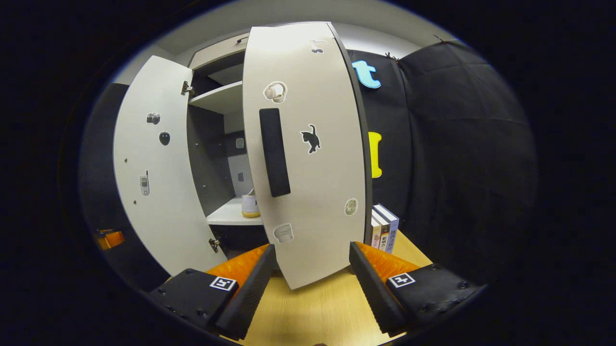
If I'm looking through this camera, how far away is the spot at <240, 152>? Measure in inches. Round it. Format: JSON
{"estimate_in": 24}

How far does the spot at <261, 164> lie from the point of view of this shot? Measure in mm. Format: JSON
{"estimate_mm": 232}

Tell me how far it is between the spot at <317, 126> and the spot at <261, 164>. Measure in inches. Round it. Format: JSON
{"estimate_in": 5}

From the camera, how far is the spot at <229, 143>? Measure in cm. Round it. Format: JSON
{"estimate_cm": 60}

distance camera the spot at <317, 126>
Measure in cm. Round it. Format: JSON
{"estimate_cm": 28}

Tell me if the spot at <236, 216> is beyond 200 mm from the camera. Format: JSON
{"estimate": true}

